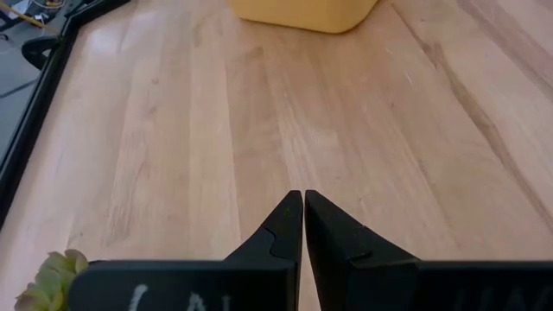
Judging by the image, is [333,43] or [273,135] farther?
[333,43]

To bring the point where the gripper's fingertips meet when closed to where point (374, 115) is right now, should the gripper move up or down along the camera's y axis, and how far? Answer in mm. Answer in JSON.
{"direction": "up", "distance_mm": 54}

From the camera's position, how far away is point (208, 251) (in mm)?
222

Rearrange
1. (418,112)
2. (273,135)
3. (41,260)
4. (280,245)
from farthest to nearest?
(41,260)
(273,135)
(418,112)
(280,245)

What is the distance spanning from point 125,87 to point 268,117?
0.777 ft

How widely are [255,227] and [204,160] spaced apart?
0.090m

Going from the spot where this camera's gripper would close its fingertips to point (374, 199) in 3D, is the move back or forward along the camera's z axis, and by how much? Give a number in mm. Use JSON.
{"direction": "forward", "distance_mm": 88}

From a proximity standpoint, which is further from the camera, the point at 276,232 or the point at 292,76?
the point at 292,76

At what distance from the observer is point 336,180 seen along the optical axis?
21.4 centimetres

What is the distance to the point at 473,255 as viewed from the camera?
0.532ft

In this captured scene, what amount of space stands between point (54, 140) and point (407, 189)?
1.442 feet

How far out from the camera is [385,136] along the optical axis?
0.217 metres

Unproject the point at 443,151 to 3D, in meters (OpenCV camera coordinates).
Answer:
(0.116, -0.005, 0.196)

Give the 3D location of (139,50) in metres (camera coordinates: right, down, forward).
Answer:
(-0.209, -0.162, 0.419)

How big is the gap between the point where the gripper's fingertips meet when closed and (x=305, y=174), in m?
0.117

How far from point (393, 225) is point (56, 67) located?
569mm

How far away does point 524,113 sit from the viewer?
0.624 ft

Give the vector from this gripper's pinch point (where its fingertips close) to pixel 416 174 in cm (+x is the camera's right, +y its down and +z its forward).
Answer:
(8.6, -0.8, 8.6)

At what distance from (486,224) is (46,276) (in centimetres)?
26.0

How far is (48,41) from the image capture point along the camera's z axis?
486 mm

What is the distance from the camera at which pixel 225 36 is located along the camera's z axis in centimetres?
35.7

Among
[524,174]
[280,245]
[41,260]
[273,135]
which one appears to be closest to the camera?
[280,245]

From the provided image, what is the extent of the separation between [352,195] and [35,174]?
396 millimetres

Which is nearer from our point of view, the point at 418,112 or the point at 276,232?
the point at 276,232

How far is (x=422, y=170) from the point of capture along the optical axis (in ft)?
0.640

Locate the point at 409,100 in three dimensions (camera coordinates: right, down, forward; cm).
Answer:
(10.6, -4.7, 22.5)

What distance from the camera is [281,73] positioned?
290mm
